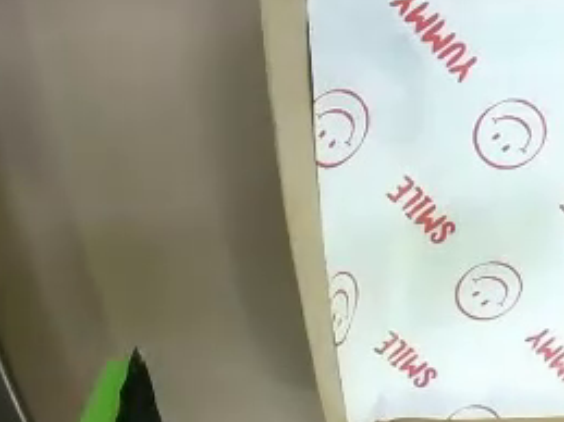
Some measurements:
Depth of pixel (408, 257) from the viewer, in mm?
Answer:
Approximately 201 millimeters
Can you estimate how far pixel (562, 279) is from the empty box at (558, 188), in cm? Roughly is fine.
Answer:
Approximately 3 centimeters
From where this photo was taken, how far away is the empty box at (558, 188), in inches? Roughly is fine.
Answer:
Approximately 8 inches
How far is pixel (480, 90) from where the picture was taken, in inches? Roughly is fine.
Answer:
Approximately 7 inches
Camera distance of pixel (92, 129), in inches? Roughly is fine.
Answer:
Approximately 7 inches
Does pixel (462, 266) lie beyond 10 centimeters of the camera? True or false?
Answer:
True
